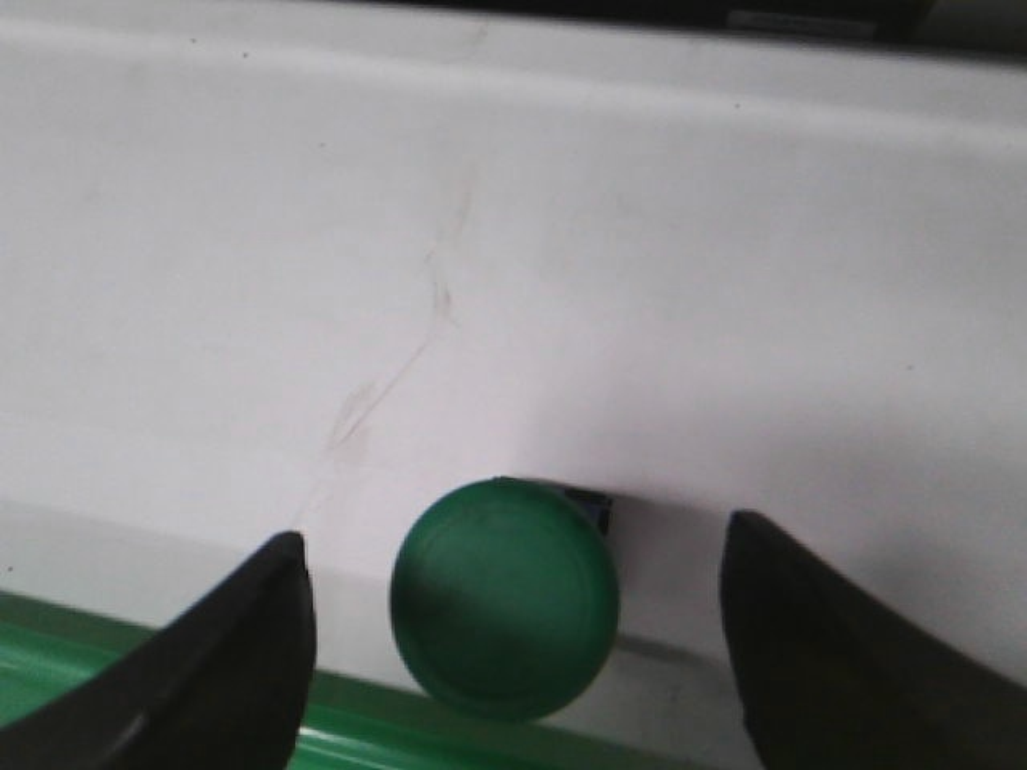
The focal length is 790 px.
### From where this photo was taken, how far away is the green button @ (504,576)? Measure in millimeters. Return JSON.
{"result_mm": 132}

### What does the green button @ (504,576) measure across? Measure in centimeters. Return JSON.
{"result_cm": 3.8}

